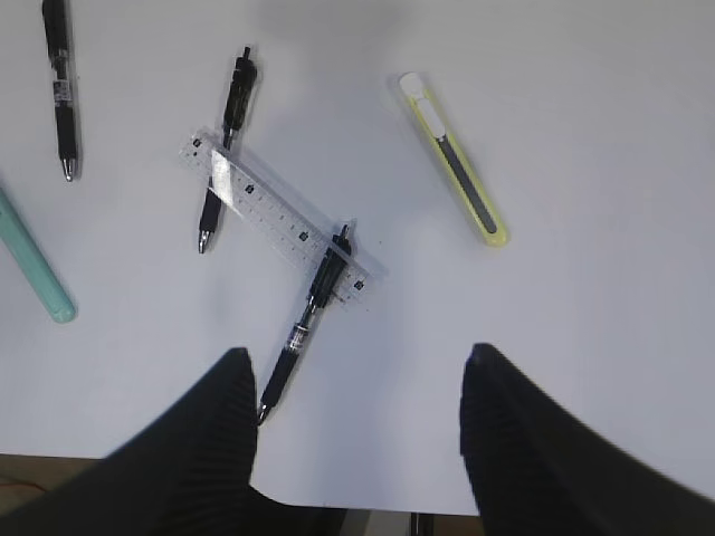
<question>If this image loads line by line from the top down, which of the pen at (331,267) or the slim yellow utility knife at (467,184) appears on screen first?</question>
<answer>The slim yellow utility knife</answer>
<question>If your gaze crosses the photo side to side and lands on the slim yellow utility knife at (467,184) later than the pen at (331,267), which edge is it heading toward, left or right?</question>
<answer>Right</answer>
<question>In a coordinate system for this image where y increases upward, would the ruler at (241,184) get a higher y value than the pen at (331,267)?</question>
<answer>Yes</answer>
<question>To wedge a folded napkin into the gap between the ruler at (241,184) and the slim yellow utility knife at (467,184), which side of the ruler at (241,184) should it go against, from the camera's view: left or right?</question>
<answer>Right</answer>
<question>A hand reaching in from which edge of the photo is more likely to knock the ruler at (241,184), right or left?</question>
<answer>Left</answer>
